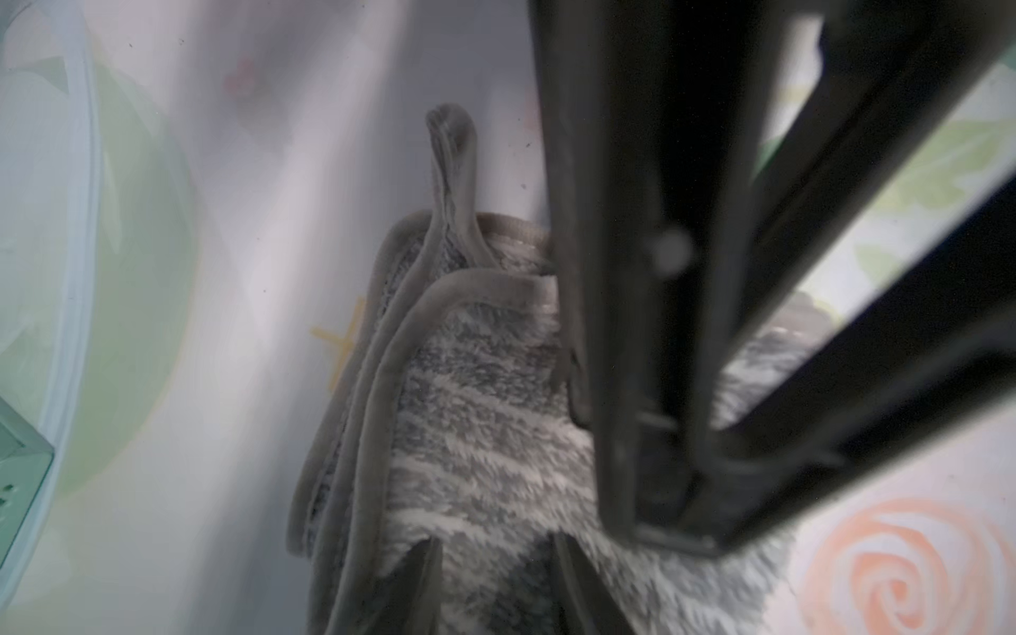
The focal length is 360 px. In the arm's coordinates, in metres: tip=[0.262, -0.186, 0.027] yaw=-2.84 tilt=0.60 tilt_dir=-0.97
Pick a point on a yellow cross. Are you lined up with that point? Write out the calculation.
Yellow cross: pixel (344, 342)
Going straight down, the gripper lands at: (510, 510)
Gap right in the image ≈ -0.059 m
Gap up in the image ≈ 0.050 m
Image right, in the arm's axes = (cos(yaw), sin(yaw)) = (cos(-2.84), sin(-2.84)) = (-0.955, -0.297)
Image up, in the arm's axes = (-sin(yaw), cos(yaw)) = (0.297, -0.955)
Move = gap right × image right + gap up × image up = -0.059 × (-0.955, -0.297) + 0.050 × (0.297, -0.955) = (0.071, -0.030) m
New position = tip + move = (0.262, -0.186) + (0.071, -0.030) = (0.333, -0.216) m
Length of the move = √(0.071² + (-0.030)²) = 0.077 m
Lined up (within 0.02 m)? 0.077 ≥ 0.02, so no
